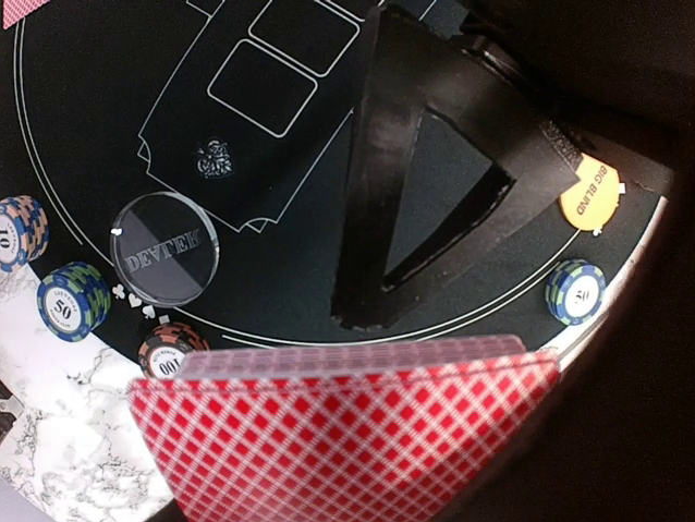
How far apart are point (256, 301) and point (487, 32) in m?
0.164

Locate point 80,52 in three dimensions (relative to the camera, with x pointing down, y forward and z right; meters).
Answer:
(-0.114, 0.142, -0.146)

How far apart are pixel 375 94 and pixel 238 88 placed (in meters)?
0.117

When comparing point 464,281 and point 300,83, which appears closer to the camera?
point 300,83

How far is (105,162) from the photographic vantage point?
0.162 meters

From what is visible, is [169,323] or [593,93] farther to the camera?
[169,323]

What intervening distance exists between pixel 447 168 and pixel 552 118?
10.4 centimetres

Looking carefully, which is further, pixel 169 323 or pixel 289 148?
pixel 169 323

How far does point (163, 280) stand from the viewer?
175mm

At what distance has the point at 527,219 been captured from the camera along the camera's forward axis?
0.295ft

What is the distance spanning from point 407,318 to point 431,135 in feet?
0.323

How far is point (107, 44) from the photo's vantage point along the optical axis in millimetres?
143

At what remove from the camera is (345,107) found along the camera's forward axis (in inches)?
6.53

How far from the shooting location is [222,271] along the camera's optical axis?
0.605 ft

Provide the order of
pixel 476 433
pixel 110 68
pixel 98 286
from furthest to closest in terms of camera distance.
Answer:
pixel 98 286, pixel 110 68, pixel 476 433

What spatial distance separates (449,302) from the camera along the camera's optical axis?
0.199m

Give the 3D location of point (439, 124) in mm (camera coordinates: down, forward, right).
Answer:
(-68, 171, 46)

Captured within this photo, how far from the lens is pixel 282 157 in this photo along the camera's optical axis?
0.171 m

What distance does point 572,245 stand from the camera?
19.6 centimetres

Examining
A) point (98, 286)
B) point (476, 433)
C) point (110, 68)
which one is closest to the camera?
point (476, 433)

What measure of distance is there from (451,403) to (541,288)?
0.621 ft

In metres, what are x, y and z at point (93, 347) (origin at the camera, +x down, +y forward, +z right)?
(0.054, 0.193, -0.164)

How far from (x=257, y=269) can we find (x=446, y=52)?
144 mm
